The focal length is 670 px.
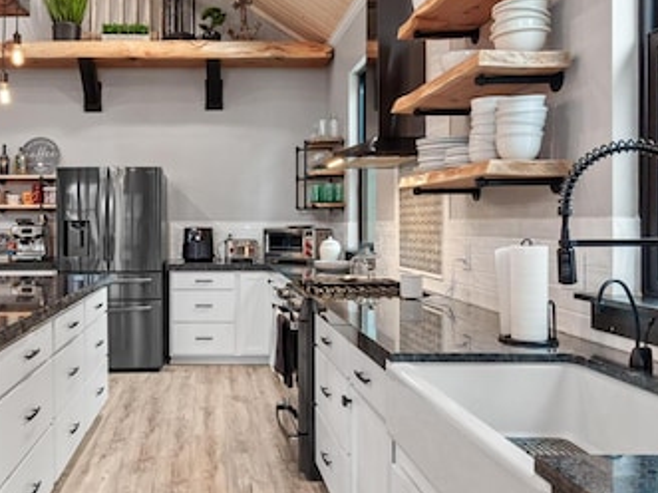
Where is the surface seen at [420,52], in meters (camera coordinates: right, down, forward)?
(0.42, -0.93, 3.29)

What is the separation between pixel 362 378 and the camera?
2167 millimetres

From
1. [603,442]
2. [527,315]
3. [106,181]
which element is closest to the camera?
[603,442]

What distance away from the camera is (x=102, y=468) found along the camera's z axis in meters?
3.18

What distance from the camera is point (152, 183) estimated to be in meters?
5.36

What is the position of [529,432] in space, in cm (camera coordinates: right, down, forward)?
(48, 46, 177)

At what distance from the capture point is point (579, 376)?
5.71 ft

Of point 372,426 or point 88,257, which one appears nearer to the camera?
point 372,426

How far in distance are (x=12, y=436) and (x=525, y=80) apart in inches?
79.8

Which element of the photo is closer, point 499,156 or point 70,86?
point 499,156

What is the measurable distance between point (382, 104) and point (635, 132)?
1412mm

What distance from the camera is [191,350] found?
5670 millimetres

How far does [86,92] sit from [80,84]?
0.77ft

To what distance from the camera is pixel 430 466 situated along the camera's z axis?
4.56 ft

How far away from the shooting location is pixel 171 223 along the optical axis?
6.22 metres

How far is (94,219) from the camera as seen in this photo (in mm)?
5305

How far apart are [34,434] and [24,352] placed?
377 mm

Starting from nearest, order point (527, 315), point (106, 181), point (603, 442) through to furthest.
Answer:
point (603, 442) → point (527, 315) → point (106, 181)

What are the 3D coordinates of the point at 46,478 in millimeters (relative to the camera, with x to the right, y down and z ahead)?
(-1152, 952, 2585)

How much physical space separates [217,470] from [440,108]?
6.50 feet

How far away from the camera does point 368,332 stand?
2053mm

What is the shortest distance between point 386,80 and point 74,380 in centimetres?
209
